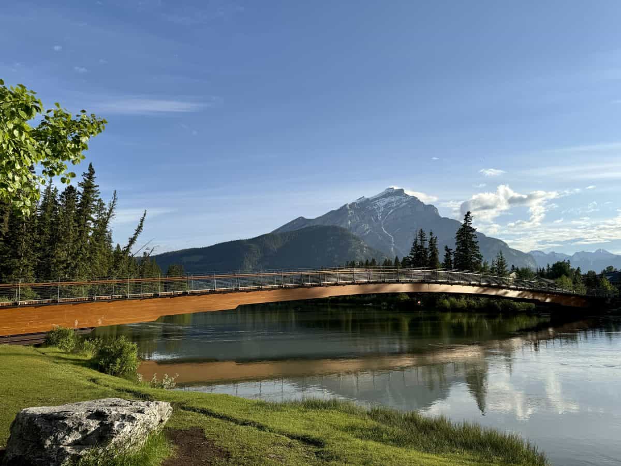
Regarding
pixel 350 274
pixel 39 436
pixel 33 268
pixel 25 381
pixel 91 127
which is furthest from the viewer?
pixel 33 268

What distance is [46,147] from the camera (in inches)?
398

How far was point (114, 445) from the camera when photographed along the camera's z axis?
826 centimetres

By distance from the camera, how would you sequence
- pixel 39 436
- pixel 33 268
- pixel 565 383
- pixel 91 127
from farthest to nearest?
pixel 33 268 > pixel 565 383 > pixel 91 127 > pixel 39 436

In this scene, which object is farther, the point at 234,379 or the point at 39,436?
the point at 234,379

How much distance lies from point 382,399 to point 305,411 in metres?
6.72

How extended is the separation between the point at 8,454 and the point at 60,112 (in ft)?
24.0

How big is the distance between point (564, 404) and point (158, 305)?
2965 cm

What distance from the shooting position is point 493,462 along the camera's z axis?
12.3m

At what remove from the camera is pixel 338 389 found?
23359mm

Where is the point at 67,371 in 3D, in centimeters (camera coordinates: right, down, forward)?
(-1145, 652, 2034)

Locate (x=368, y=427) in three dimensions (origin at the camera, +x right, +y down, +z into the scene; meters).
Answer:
(1.91, 6.44, 14.31)

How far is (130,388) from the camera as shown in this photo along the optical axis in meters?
17.4

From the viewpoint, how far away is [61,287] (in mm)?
34188

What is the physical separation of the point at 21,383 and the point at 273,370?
1599cm

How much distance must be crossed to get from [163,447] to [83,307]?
1083 inches

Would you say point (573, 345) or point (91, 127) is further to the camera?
point (573, 345)

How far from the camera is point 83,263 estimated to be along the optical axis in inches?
2429

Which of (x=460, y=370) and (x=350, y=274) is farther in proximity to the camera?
(x=350, y=274)

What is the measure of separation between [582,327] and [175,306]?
5054cm

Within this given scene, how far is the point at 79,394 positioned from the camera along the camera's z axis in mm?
15336

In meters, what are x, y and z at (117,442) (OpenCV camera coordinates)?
(-3.70, 4.02, 8.28)

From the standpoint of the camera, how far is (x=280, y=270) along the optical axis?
53.9m
